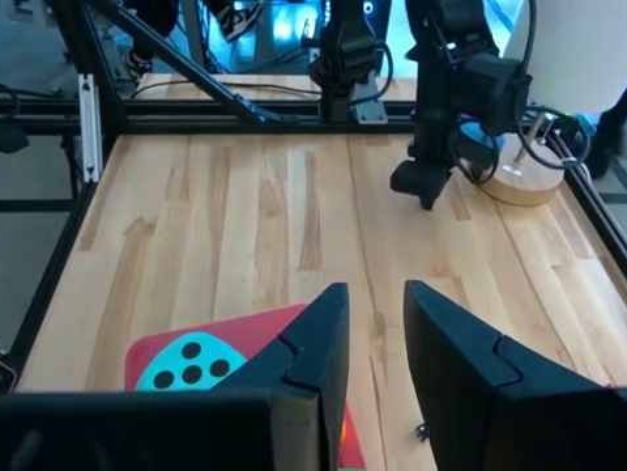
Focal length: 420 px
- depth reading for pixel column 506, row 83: 0.41 m
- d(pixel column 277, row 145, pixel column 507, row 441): 0.68 m
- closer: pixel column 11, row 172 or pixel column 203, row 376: pixel column 203, row 376
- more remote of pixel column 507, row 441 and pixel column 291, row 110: pixel column 291, row 110
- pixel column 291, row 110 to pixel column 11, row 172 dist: 1.71 m
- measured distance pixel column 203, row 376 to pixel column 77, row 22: 0.50 m
